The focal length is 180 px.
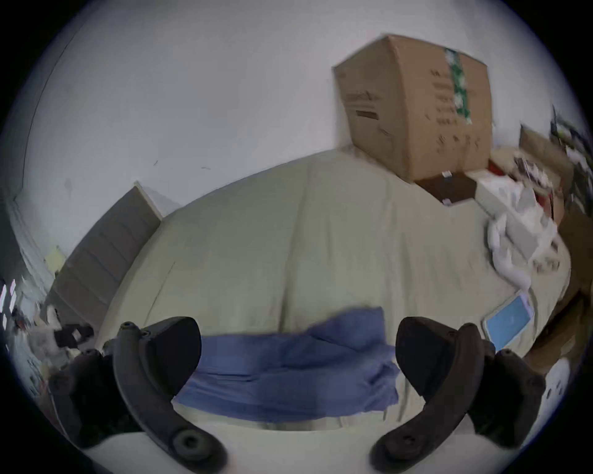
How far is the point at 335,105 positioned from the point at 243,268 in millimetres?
998

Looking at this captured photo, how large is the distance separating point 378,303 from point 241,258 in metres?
0.37

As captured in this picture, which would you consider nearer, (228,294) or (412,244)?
(412,244)

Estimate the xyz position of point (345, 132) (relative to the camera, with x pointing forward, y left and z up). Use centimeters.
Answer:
(92.2, -30.2, 64.3)

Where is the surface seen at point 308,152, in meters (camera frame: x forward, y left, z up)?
(0.991, -0.075, 0.520)

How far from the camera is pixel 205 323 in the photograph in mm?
342

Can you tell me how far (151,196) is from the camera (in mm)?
1022

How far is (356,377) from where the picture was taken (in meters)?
0.19

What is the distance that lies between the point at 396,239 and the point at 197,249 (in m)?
0.65

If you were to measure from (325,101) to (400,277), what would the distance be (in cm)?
98.9

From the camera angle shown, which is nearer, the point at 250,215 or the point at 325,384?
the point at 325,384

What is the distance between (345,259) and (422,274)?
17.1 centimetres

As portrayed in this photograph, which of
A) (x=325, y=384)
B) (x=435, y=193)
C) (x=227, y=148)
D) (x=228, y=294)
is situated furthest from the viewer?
(x=227, y=148)

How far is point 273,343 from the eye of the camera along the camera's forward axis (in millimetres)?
272

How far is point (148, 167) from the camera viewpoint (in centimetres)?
88.1

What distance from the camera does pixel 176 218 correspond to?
3.210 feet

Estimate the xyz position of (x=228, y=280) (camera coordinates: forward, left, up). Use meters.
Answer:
(0.427, 0.178, -0.113)

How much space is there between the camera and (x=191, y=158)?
0.92 metres

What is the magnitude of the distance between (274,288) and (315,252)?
126 mm

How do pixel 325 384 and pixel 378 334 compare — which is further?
pixel 378 334

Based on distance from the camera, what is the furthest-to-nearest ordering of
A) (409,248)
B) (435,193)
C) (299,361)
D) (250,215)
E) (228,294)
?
(250,215) → (435,193) → (228,294) → (409,248) → (299,361)

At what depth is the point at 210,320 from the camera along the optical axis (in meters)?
0.35

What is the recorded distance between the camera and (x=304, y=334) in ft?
0.90
